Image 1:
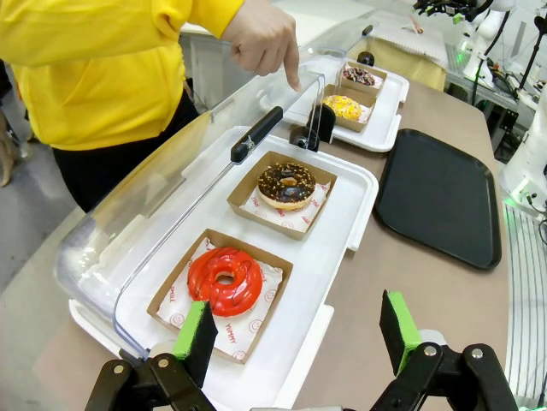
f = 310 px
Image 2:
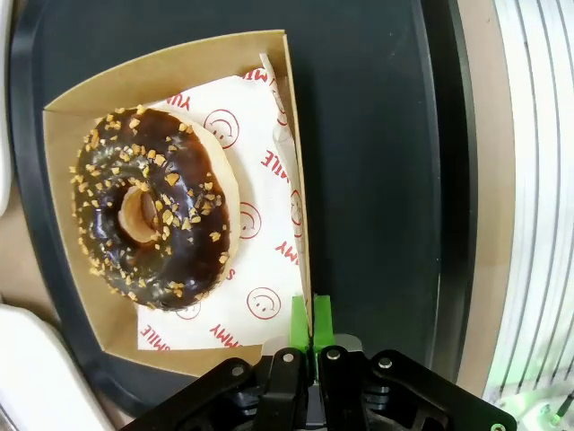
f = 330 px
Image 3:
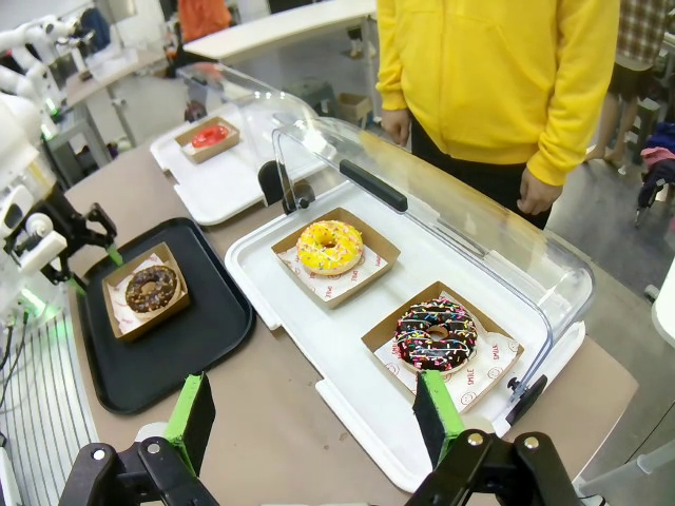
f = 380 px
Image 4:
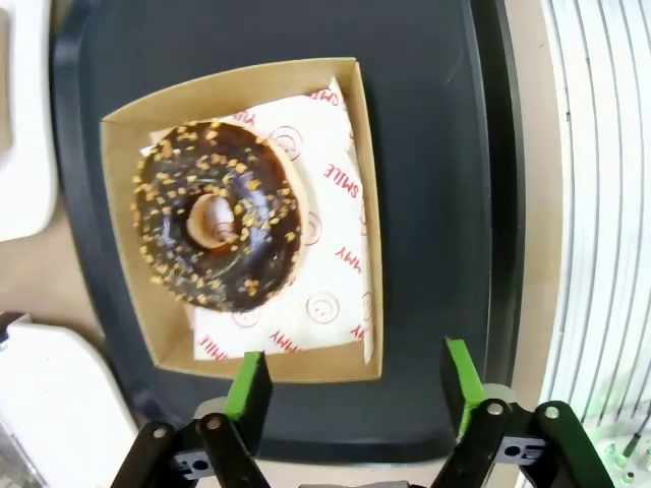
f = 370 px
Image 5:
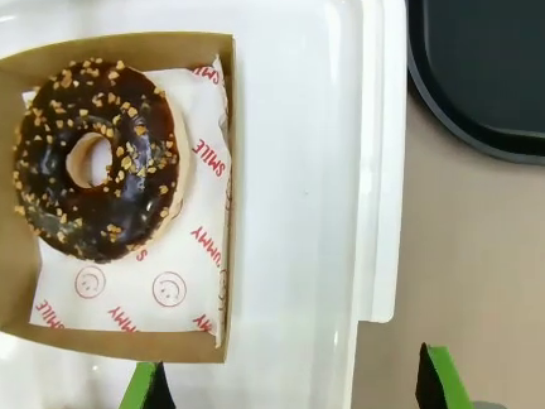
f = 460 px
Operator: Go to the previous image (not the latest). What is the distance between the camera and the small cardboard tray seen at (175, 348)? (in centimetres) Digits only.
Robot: 20.0
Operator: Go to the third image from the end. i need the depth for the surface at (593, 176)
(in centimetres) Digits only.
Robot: 164.5
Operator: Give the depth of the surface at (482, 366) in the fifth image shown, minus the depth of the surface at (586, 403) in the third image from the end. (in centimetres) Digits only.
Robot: -13.6
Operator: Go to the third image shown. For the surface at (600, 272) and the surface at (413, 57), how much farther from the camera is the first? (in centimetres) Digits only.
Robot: 67.5
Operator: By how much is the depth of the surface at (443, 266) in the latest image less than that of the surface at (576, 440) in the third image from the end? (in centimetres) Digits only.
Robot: 11.3
